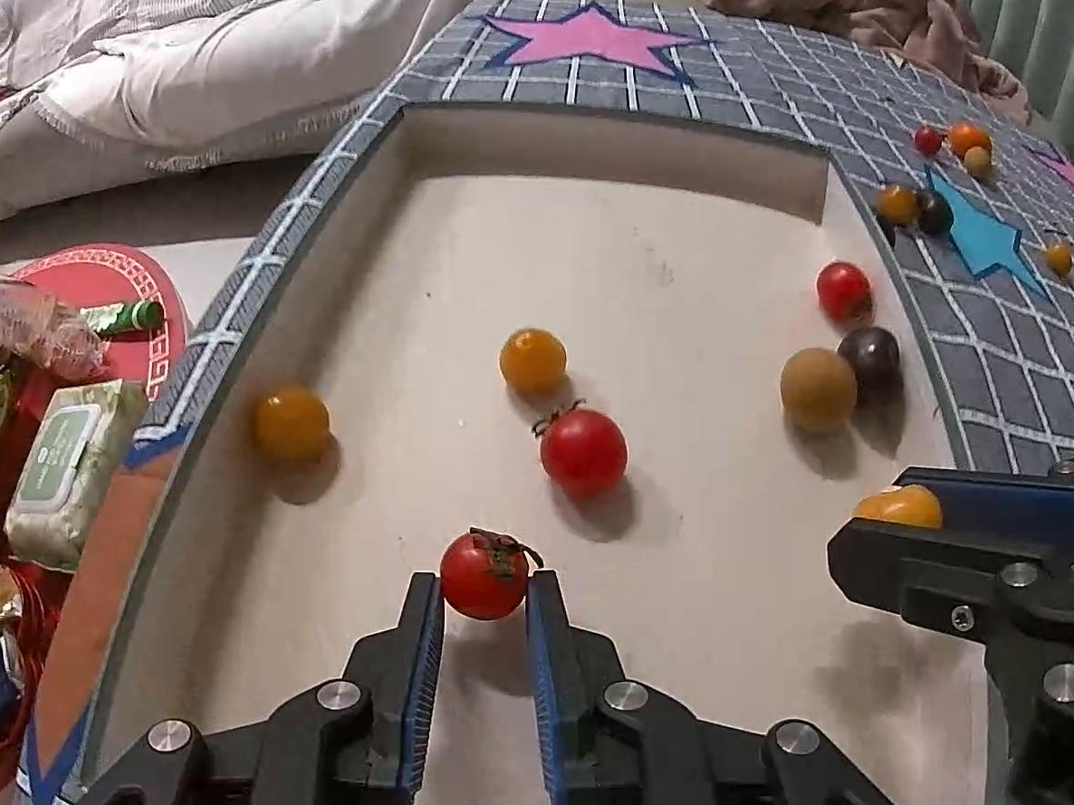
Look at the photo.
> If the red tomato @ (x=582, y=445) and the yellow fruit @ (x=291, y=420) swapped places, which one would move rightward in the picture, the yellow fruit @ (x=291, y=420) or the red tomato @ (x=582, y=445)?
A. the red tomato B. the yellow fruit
B. the yellow fruit
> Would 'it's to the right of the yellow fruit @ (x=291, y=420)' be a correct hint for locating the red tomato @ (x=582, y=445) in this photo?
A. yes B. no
A. yes
